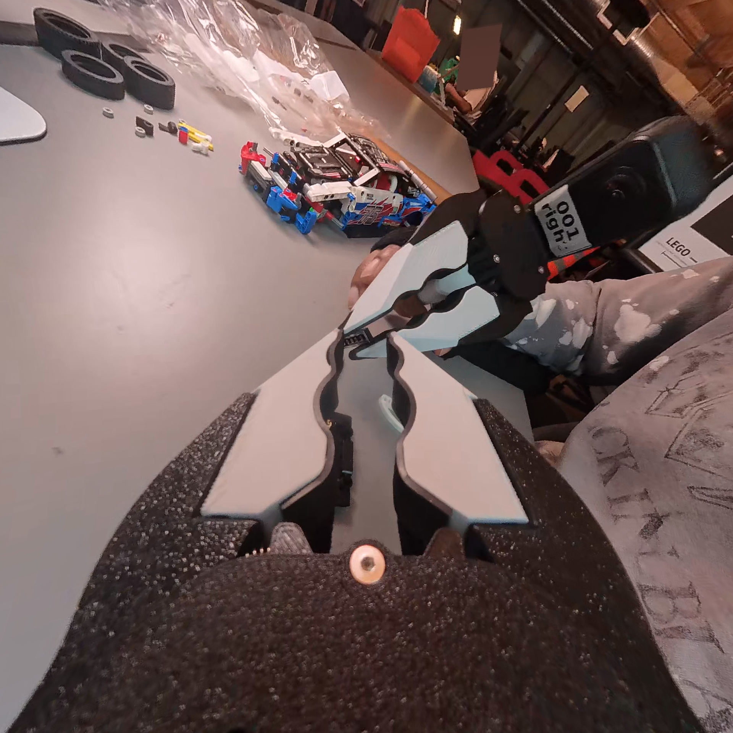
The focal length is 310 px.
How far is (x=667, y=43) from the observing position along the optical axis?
4.239 metres

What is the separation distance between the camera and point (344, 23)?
236.2cm

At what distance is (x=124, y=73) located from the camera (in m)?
0.300

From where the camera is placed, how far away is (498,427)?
8.4 cm

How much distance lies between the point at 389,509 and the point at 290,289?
0.613 feet

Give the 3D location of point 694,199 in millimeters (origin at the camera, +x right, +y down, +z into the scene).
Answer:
(146, -75, 137)

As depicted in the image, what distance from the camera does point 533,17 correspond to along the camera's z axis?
4.305 meters

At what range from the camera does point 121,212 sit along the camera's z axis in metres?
0.218

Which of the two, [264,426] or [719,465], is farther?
[719,465]

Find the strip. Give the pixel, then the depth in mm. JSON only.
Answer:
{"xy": [356, 340], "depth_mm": 163}

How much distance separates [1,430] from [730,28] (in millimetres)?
7280

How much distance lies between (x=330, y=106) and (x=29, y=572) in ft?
1.977

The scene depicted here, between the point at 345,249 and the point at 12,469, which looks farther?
the point at 345,249

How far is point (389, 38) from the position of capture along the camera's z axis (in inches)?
81.07

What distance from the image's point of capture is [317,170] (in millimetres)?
318

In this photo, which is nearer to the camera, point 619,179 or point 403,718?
point 403,718

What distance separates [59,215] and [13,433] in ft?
0.478

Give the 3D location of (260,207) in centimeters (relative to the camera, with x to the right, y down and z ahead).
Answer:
(-10.7, -16.0, 31.0)
